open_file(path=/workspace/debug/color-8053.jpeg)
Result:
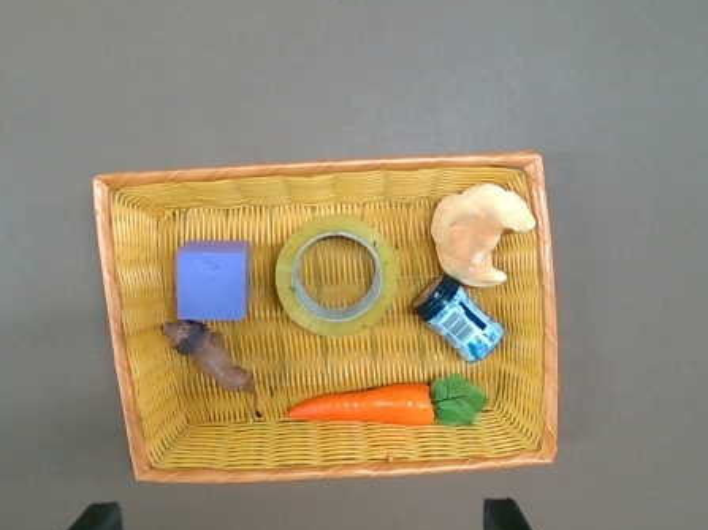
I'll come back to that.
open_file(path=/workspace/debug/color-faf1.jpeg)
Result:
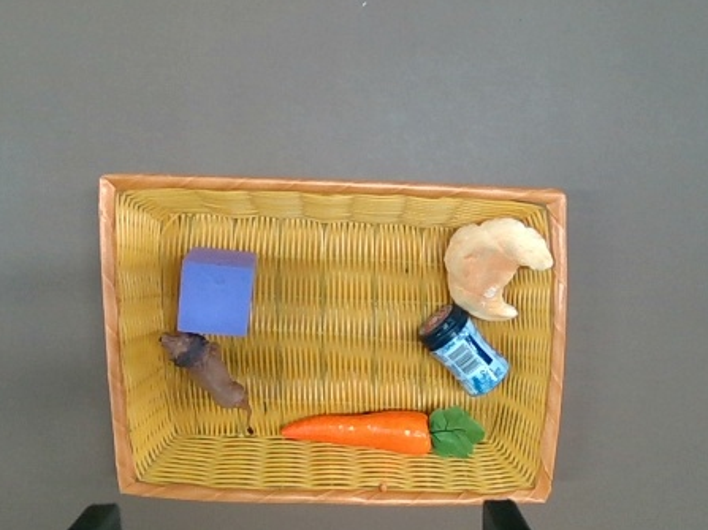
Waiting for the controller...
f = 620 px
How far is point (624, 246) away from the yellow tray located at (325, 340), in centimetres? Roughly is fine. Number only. 30
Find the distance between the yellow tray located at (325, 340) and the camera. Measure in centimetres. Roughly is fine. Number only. 59
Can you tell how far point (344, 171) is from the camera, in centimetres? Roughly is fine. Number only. 58
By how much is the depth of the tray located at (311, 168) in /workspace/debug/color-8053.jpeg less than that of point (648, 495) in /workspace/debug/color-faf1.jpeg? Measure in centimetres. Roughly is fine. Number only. 9
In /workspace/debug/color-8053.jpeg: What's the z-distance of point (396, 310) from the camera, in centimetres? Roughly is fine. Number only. 61
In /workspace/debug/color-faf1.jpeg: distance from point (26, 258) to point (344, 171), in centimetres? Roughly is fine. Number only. 31
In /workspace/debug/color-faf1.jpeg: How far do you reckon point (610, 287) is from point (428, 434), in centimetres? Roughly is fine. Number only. 23
